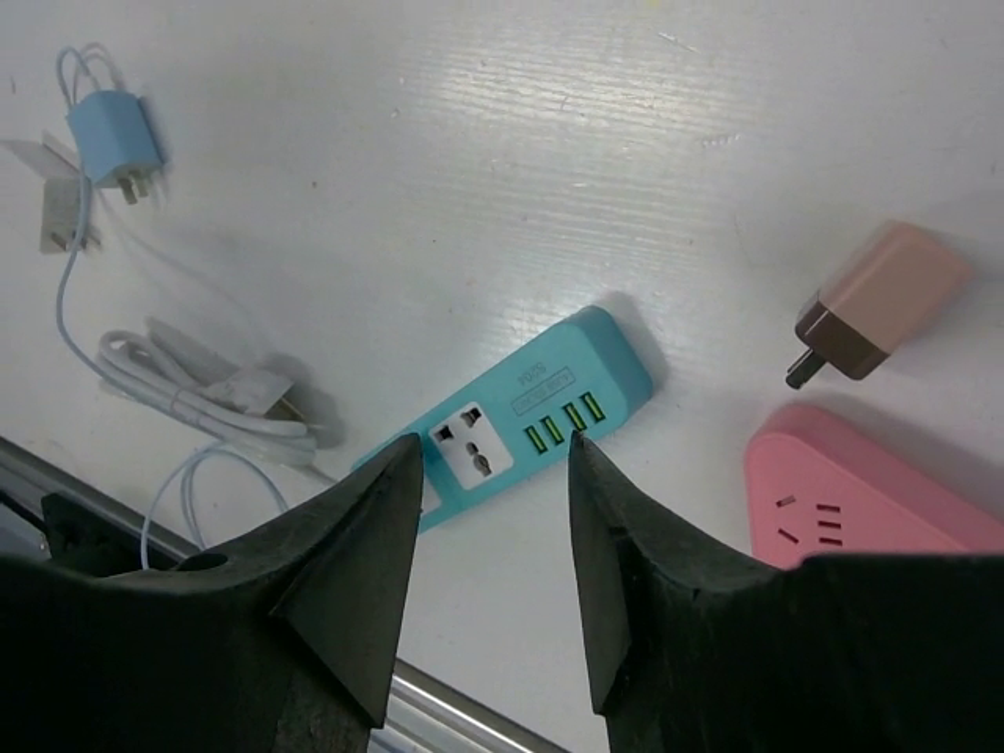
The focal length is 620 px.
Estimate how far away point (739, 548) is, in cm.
26.5
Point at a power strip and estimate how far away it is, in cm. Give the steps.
Position in the image: (576, 377)
Endpoints: (489, 369), (544, 468)
Size in the image = sqrt((544 - 489)^2 + (468 - 369)^2) = 113 px
Physical size ≈ 4.8 cm
Depth = focal length * physical size / size in the image = 620 * 4.8 / 113 = 26.3 cm
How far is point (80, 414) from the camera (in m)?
0.498
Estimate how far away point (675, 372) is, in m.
0.259
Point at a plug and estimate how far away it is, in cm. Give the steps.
Position in the image: (904, 275)
Endpoints: (792, 387), (937, 242)
Size in the image = sqrt((937 - 792)^2 + (387 - 242)^2) = 205 px
Physical size ≈ 6.2 cm
Depth = focal length * physical size / size in the image = 620 * 6.2 / 205 = 18.8 cm
